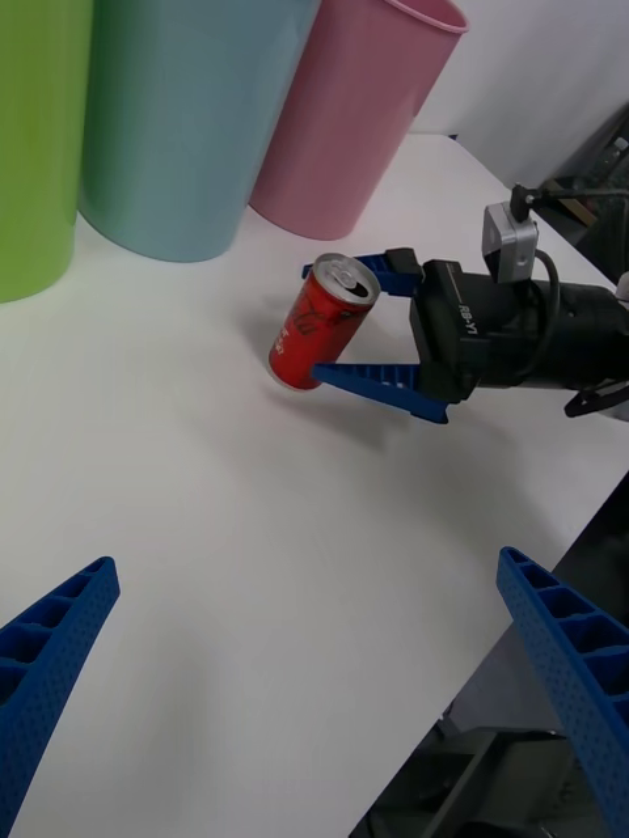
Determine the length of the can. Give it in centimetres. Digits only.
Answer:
11.1
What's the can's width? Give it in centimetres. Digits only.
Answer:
4.8
